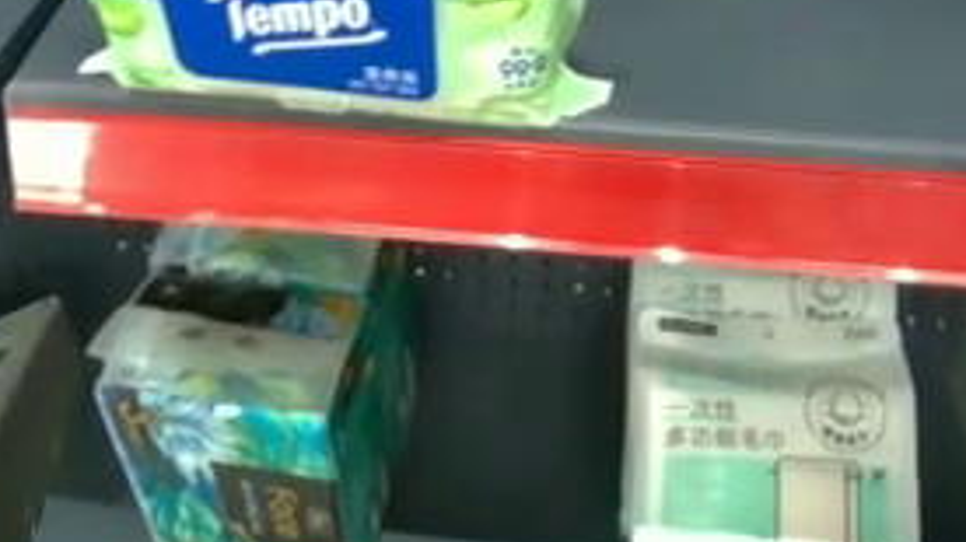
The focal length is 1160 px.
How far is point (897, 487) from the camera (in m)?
0.667
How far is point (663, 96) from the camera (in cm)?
41.5
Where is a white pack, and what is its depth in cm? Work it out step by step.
Position in the image: (775, 428)
Opposite edges: (638, 499), (914, 507)
Size in the image = √((914 - 638)² + (507 - 499)²) = 276 px
Actual size ≈ 15.8 cm
Depth = focal length × actual size / size in the image = 1160 × 15.8 / 276 = 66.4 cm
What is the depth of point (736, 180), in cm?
39.7
